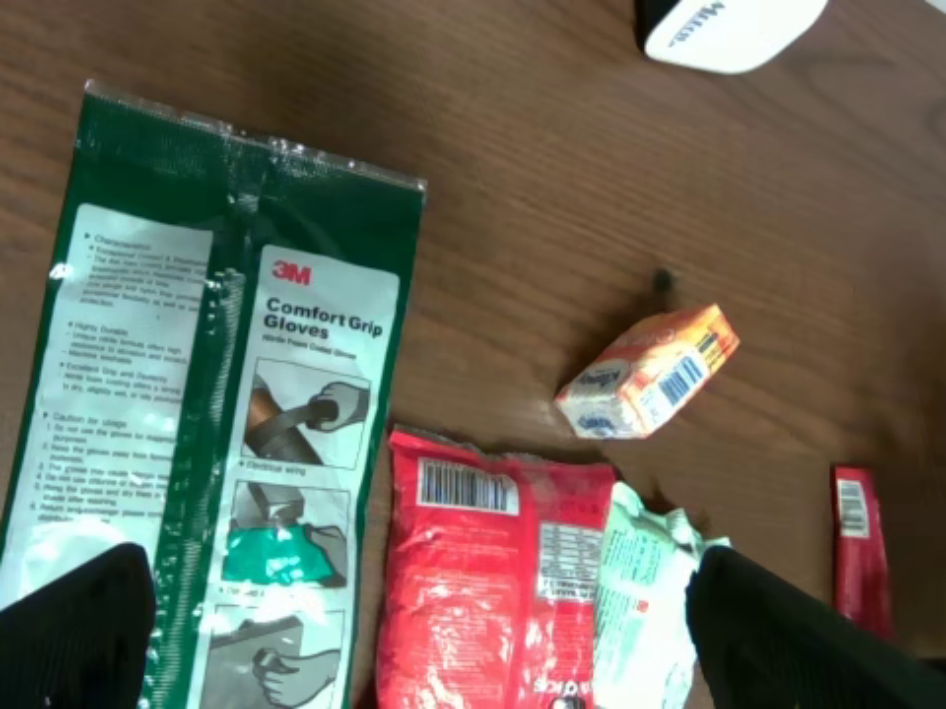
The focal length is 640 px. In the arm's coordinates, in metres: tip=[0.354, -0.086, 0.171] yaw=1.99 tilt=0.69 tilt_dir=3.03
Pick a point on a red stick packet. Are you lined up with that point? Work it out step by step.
Red stick packet: at (493, 564)
Spot straight below the gripper: (245, 493)
Error right in the image ≈ 0.098 m
Error up in the image ≈ -0.030 m
Image right, in the arm's axes = (cos(yaw), sin(yaw)) = (cos(1.99), sin(1.99)) = (-0.407, 0.913)
Image up, in the arm's axes = (-sin(yaw), cos(yaw)) = (-0.913, -0.407)
Move = error right × image right + error up × image up = 0.098 × (-0.407, 0.913) + (-0.030) × (-0.913, -0.407) = (-0.012, 0.102) m
Goal = tip + move = (0.354, -0.086) + (-0.012, 0.102) = (0.342, 0.016) m
Length of the move = √((-0.012)² + 0.102²) = 0.103 m
Lined up (within 0.02 m)? 0.103 ≥ 0.02, so no
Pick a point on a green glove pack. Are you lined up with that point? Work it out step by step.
Green glove pack: at (235, 255)
Spot straight below the gripper: (245, 493)
Error right in the image ≈ -0.008 m
Error up in the image ≈ 0.093 m
Image right, in the arm's axes = (cos(yaw), sin(yaw)) = (cos(1.99), sin(1.99)) = (-0.407, 0.913)
Image up, in the arm's axes = (-sin(yaw), cos(yaw)) = (-0.913, -0.407)
Move = error right × image right + error up × image up = -0.008 × (-0.407, 0.913) + 0.093 × (-0.913, -0.407) = (-0.082, -0.045) m
Goal = tip + move = (0.354, -0.086) + (-0.082, -0.045) = (0.272, -0.131) m
Length of the move = √((-0.082)² + (-0.045)²) = 0.094 m
Lined up (within 0.02 m)? 0.094 ≥ 0.02, so no
